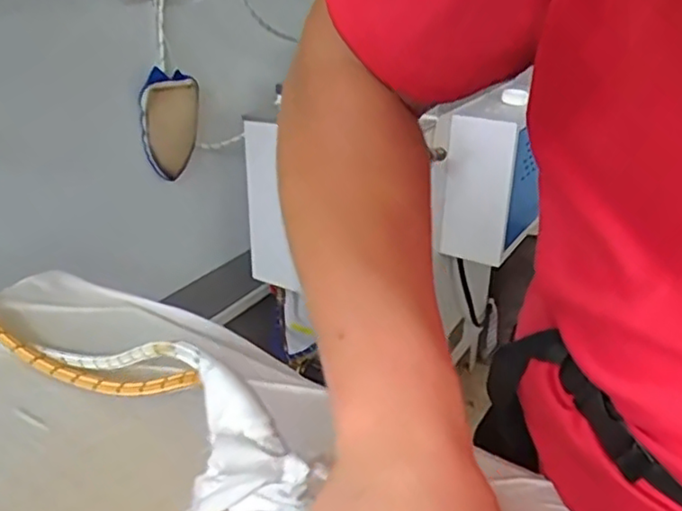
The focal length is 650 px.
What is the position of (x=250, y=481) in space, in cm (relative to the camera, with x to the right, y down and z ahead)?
(-4.7, 11.9, 34.3)

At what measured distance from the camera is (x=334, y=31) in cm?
34.8

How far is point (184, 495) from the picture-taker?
0.48 metres

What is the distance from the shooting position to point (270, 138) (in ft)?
4.77

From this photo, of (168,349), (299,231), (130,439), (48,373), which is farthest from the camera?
(48,373)

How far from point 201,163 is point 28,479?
1027mm

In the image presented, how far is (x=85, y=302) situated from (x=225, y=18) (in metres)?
0.86

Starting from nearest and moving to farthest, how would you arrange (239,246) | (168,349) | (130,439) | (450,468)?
(450,468)
(168,349)
(130,439)
(239,246)

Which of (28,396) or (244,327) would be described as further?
(244,327)

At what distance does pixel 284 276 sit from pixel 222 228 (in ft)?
0.71

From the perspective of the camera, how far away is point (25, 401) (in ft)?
1.90

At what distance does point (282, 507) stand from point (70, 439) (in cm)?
27.0

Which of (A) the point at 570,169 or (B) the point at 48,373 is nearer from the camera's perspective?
(A) the point at 570,169

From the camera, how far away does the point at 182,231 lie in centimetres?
154.0

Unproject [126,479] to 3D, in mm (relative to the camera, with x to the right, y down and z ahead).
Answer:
(-164, 171, 498)

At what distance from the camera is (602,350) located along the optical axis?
364 mm

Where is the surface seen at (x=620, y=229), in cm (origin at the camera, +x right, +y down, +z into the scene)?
(13.8, -1.3, 32.3)

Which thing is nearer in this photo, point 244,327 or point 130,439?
point 130,439

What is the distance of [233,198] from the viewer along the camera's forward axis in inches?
62.74

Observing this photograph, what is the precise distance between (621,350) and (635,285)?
4.0 centimetres

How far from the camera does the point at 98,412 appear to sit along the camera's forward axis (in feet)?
1.84

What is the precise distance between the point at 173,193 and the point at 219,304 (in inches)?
13.95

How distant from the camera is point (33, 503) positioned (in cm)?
48.5
